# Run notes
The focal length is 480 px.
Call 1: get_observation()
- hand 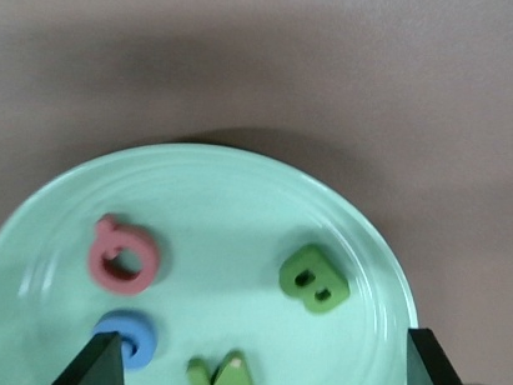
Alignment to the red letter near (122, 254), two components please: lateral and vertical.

left 2.7 inches / up 0.4 inches

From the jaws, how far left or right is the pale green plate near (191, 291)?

left 1.5 inches

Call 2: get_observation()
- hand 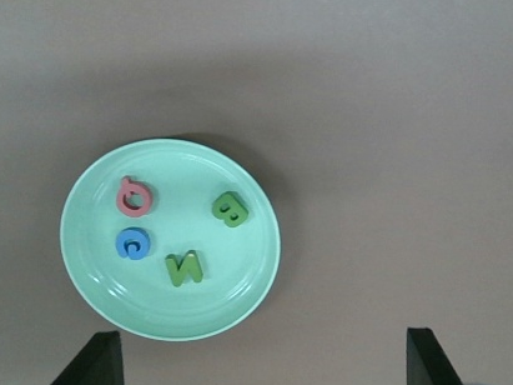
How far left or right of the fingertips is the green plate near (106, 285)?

left 6.6 inches

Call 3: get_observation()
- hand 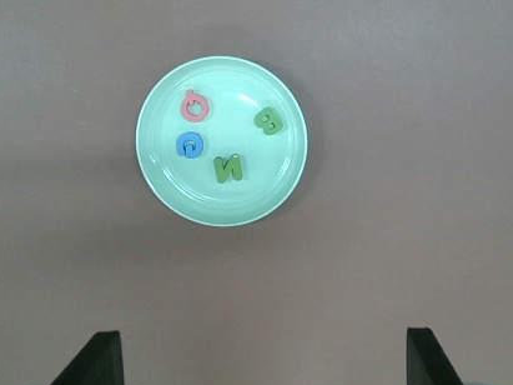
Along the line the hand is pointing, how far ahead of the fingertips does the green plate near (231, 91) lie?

16.6 inches

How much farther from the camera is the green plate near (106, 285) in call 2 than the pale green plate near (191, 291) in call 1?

9.0 inches

